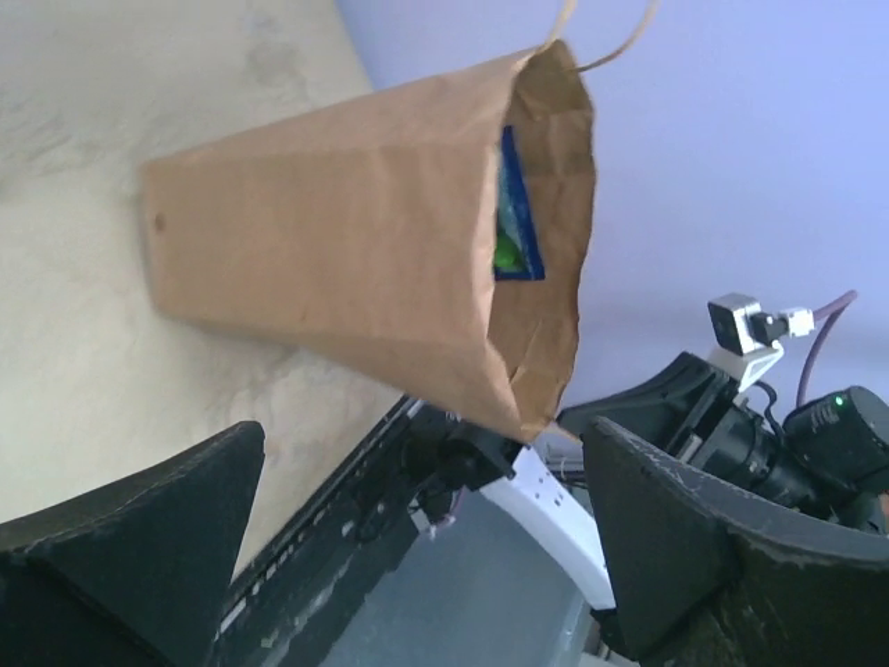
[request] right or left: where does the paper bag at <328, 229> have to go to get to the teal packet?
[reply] right
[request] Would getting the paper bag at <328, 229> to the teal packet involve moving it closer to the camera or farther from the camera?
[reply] farther
